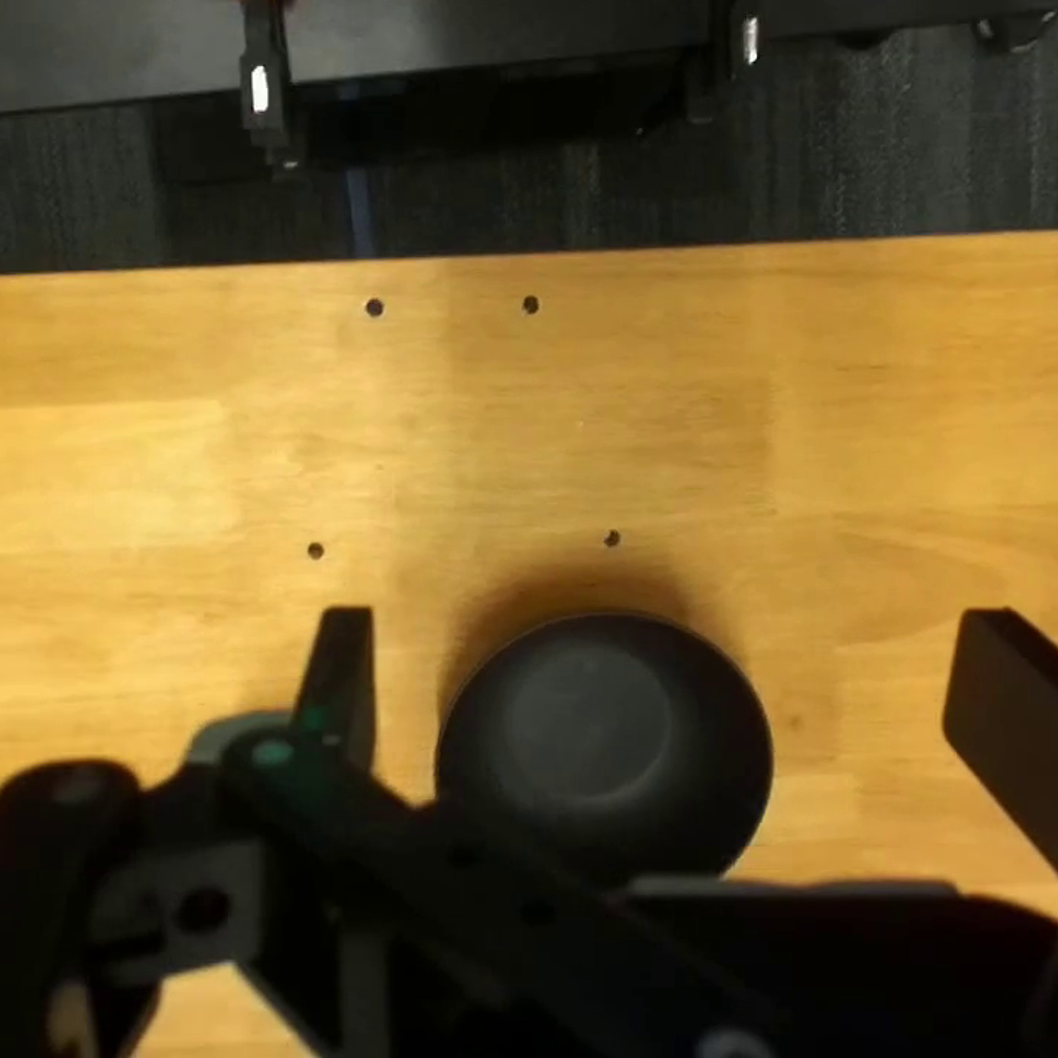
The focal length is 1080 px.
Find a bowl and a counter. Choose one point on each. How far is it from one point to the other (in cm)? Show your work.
Bowl: at (594, 728), depth: about 59.2 cm
Counter: at (81, 485), depth: about 57.0 cm
Offset in the image plane: about 30.4 cm
Depth offset = 59.2 - 57.0 = 2.2 cm
Straight-line distance = sqrt(offset in the image plane^2 + depth offset^2) = sqrt(30.4^2 + 2.2^2) = 30.5 cm
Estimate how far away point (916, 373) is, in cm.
56.5
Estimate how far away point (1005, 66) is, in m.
1.344
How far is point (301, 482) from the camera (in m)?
0.571
